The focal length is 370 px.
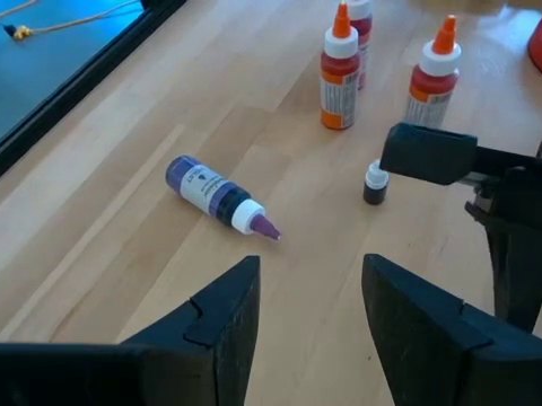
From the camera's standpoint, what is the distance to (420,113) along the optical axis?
313mm

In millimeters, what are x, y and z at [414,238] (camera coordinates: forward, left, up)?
(300, -118, -29)

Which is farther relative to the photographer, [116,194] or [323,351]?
[116,194]

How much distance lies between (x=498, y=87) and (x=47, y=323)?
1.583 ft

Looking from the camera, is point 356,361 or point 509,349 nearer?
point 509,349

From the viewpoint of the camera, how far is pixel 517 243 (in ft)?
0.482

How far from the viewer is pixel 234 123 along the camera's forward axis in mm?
399

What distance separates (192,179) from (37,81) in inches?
89.06

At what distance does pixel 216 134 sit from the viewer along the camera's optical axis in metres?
0.394

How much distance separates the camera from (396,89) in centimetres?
40.0

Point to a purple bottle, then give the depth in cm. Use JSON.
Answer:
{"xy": [219, 197], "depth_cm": 30.5}

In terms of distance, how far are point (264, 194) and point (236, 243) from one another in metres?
0.055

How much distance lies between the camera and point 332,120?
365 mm

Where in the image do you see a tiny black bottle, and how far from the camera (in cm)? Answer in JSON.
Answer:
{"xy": [374, 184], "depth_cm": 29.8}

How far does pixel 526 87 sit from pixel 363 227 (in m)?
0.243

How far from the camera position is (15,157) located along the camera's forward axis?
406mm

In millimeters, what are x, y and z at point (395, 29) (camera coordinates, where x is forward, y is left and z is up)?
(461, -157, 218)

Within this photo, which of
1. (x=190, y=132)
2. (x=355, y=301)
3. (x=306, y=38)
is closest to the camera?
(x=355, y=301)

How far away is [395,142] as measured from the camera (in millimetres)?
147
